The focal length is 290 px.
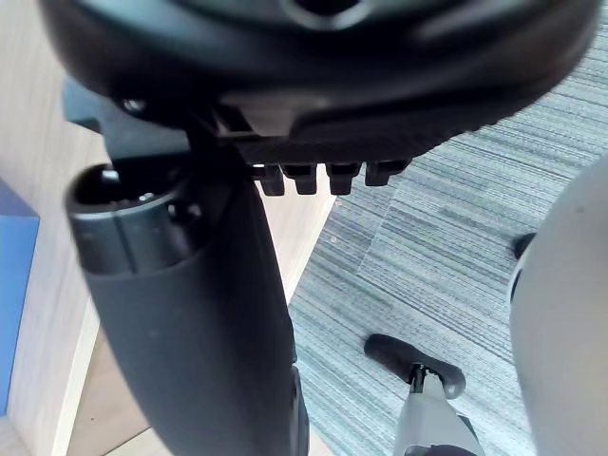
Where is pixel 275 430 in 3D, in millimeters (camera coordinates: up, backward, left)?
(-52, -74, 9)

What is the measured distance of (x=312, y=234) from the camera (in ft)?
2.077

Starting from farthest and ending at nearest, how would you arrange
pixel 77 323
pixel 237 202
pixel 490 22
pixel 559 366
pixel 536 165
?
1. pixel 536 165
2. pixel 77 323
3. pixel 559 366
4. pixel 237 202
5. pixel 490 22

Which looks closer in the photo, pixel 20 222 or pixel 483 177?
pixel 20 222

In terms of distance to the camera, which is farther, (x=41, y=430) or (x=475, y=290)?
(x=475, y=290)

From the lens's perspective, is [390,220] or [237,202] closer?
[237,202]

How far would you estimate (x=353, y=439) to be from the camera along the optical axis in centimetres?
62.1

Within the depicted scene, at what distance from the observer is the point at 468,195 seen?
0.519 metres

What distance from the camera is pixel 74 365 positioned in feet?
0.937

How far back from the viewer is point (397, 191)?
0.575 metres

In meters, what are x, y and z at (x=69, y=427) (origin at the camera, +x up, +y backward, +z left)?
(-0.226, -0.319, 0.275)

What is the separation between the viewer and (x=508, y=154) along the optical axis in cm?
49.2

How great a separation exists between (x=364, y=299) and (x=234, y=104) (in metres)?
0.597

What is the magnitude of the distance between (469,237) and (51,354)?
0.618 m

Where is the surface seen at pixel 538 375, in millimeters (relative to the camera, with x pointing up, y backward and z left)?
(-91, -177, -143)

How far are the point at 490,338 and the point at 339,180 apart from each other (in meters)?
0.532

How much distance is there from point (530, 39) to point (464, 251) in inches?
21.49

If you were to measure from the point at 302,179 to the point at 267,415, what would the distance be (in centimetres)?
8.1

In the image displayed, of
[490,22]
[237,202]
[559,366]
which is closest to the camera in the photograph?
[490,22]

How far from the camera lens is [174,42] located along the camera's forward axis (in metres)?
0.040

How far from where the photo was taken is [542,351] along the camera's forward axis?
6.91 inches

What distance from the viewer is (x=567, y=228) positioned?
0.589 feet

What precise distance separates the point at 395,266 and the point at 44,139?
561 mm
